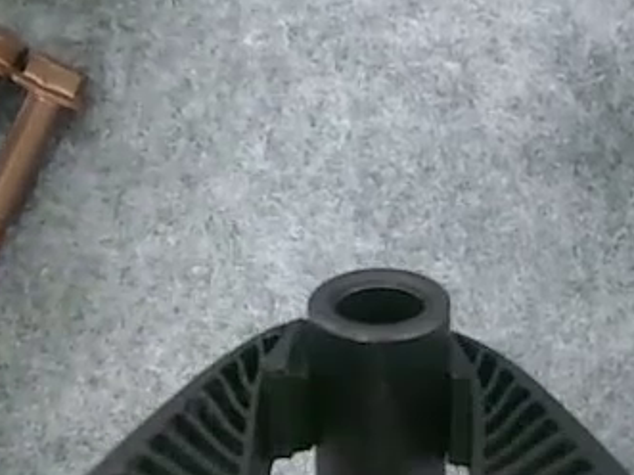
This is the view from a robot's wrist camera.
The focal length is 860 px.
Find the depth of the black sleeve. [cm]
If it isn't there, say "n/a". Depth: 12.3cm.
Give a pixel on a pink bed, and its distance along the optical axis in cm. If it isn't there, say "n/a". n/a
